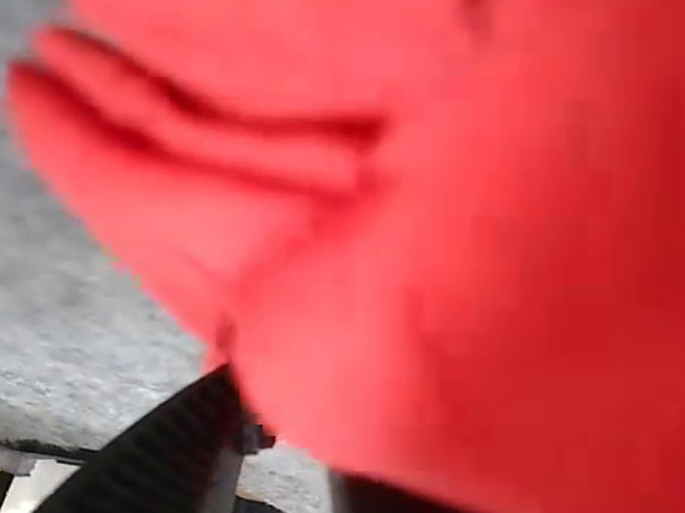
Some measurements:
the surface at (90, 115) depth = 0.067 m
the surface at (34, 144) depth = 0.070 m
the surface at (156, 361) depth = 0.121 m
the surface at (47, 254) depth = 0.091 m
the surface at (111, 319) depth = 0.107 m
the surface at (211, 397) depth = 0.109 m
